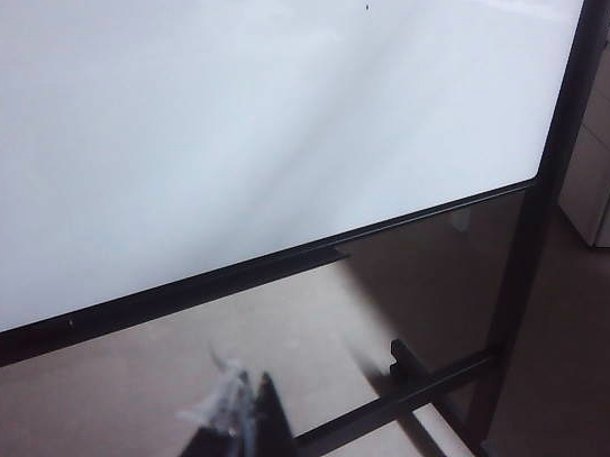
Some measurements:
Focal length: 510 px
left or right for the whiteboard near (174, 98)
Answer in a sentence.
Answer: To line up with the whiteboard near (174, 98), the gripper must shift left.
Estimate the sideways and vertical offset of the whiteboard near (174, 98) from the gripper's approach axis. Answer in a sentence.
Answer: To line the gripper up with the whiteboard near (174, 98) in its own frame, it should move 9.5 centimeters left and 5.6 centimeters down.
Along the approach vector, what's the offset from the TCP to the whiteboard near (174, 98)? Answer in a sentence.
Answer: The along-axis distance from the fingertips to the whiteboard near (174, 98) works out to 33.0 centimeters.
